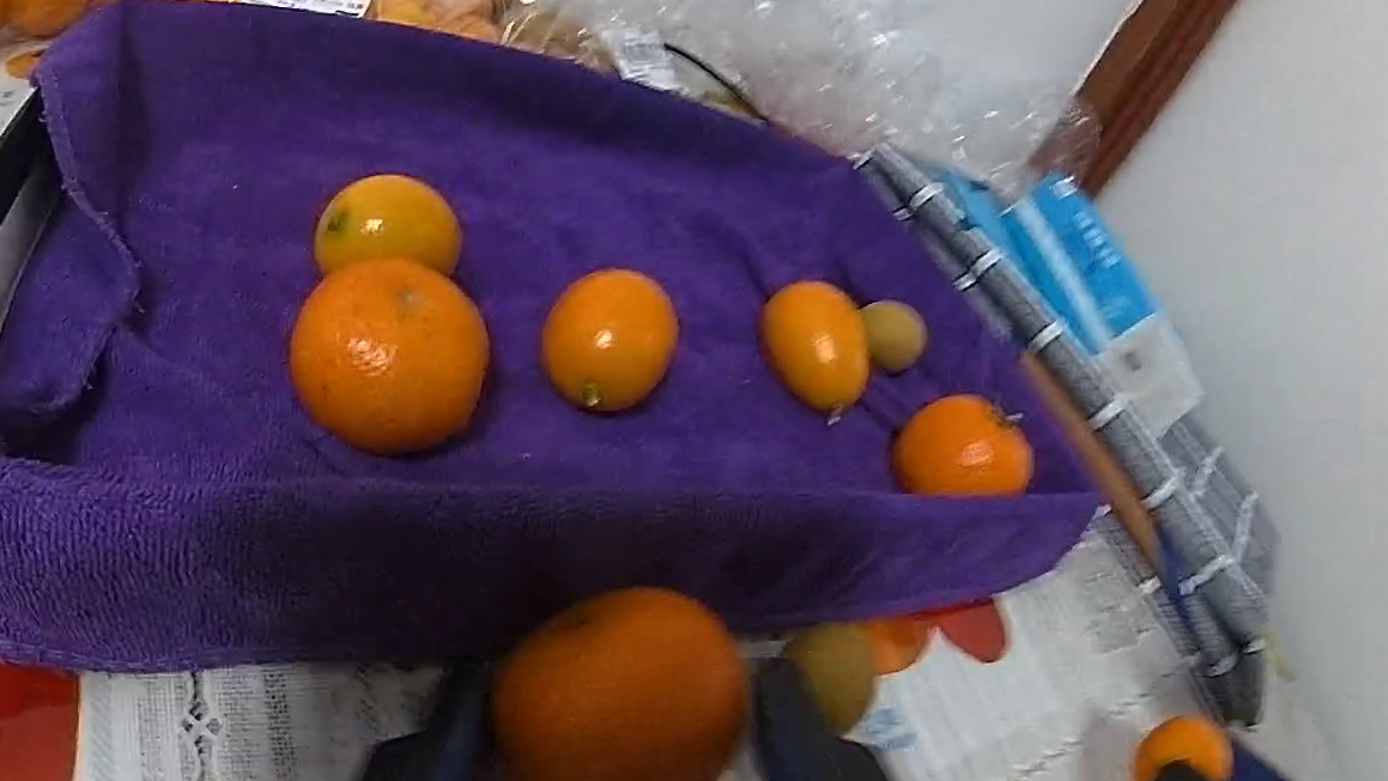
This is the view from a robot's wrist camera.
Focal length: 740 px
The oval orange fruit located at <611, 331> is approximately 3.0 centimetres in width.
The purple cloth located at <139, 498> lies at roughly 8.3 centimetres from the camera.
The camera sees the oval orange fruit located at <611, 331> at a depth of 16.4 centimetres.
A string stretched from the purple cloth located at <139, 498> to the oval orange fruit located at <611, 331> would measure 10.9 centimetres.
